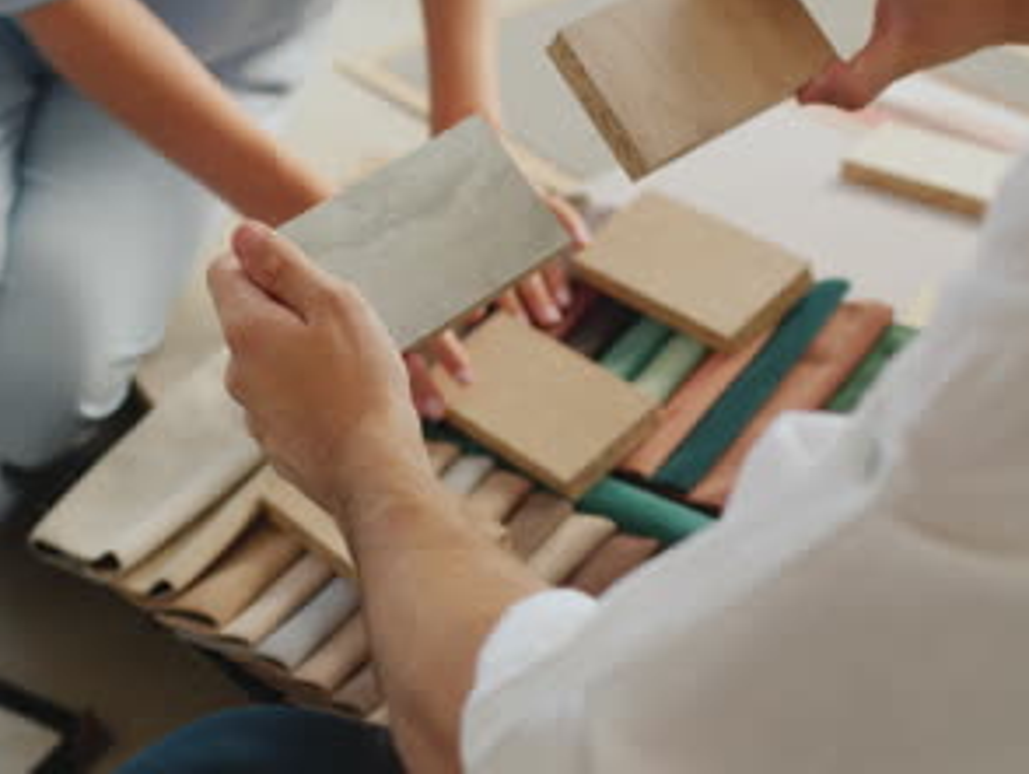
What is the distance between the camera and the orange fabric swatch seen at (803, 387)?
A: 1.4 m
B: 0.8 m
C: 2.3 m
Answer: A
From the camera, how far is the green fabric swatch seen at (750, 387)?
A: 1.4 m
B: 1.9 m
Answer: A
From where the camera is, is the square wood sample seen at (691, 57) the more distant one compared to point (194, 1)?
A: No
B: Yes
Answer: A
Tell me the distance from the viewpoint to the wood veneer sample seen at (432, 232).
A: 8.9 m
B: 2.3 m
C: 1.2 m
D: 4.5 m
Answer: C
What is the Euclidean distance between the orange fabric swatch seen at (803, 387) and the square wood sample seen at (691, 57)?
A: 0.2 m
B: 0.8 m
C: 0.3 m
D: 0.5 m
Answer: C
